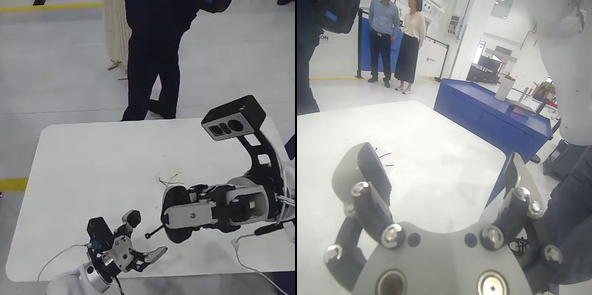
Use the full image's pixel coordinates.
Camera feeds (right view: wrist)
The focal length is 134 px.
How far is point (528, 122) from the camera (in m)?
0.652
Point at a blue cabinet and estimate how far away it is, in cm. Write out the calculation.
Position in the image: (488, 117)
Edges: (437, 95), (541, 146)
Apparent size = √((541 - 437)² + (146 - 95)²) = 116 px
Actual size ≈ 60.7 cm
Depth = focal length · actual size / apparent size = 134 · 60.7 / 116 = 70.1 cm
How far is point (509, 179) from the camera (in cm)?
10.3
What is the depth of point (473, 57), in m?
4.333
